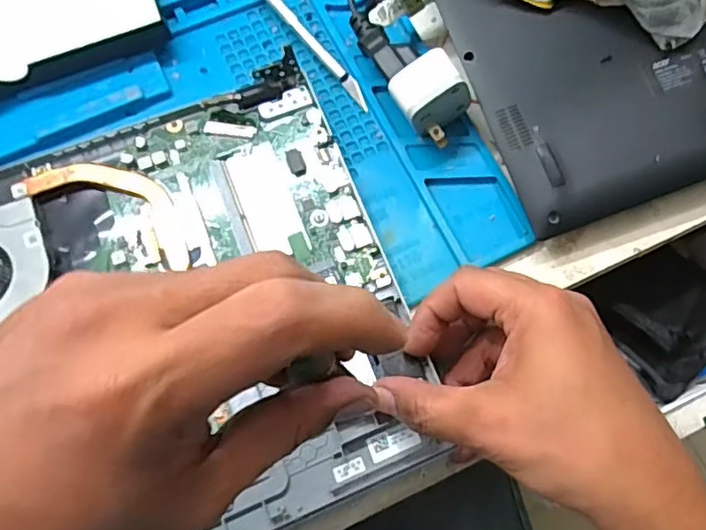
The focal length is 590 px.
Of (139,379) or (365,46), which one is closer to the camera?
(139,379)

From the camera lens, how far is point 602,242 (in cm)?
33.3

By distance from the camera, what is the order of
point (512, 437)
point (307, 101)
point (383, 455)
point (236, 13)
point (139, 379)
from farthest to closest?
point (236, 13), point (307, 101), point (383, 455), point (512, 437), point (139, 379)

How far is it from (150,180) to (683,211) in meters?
0.31

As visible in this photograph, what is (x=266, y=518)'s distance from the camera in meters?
0.30

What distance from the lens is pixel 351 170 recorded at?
36.4 cm

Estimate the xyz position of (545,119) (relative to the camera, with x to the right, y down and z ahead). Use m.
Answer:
(0.112, -0.084, 0.330)

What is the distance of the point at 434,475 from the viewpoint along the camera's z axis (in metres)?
0.33

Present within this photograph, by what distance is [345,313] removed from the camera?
0.555ft

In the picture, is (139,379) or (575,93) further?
(575,93)

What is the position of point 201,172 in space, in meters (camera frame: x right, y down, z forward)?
(-0.081, -0.051, 0.359)

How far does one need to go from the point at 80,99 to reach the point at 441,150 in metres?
0.22

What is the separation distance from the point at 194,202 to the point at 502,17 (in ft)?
0.69

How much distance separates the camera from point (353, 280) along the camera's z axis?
1.071 feet

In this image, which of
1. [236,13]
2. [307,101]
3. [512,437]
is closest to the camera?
[512,437]

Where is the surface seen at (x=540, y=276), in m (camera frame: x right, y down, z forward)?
(0.109, 0.006, 0.329)

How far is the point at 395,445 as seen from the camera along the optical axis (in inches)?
11.79

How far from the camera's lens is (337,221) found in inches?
13.26

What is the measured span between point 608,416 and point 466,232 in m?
0.15

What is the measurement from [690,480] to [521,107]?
8.53 inches

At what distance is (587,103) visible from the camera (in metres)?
0.33

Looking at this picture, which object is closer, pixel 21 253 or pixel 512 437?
pixel 512 437

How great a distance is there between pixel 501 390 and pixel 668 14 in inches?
9.63
